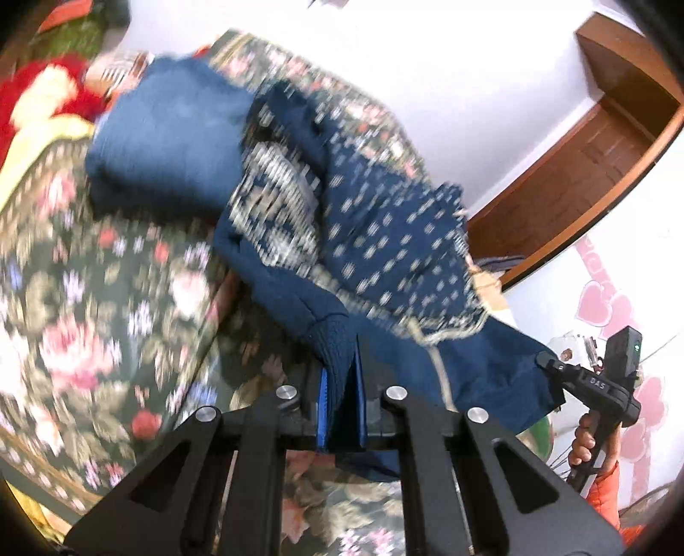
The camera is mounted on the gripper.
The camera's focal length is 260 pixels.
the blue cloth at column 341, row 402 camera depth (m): 0.09
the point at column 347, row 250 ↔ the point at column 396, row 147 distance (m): 0.45
